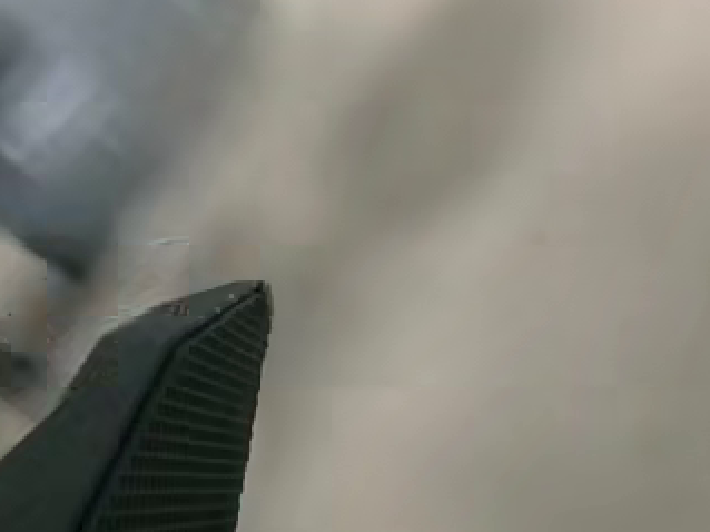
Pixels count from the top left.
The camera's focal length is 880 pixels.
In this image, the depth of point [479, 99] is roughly 10 inches.
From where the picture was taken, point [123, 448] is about 3 inches away.
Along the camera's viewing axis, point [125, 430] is 3 inches out.
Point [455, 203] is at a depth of 10 inches.
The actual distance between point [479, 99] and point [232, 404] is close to 8 inches.
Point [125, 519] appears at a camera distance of 3 inches.
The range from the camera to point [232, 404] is 4 inches.
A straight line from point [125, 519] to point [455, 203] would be 8 inches long.
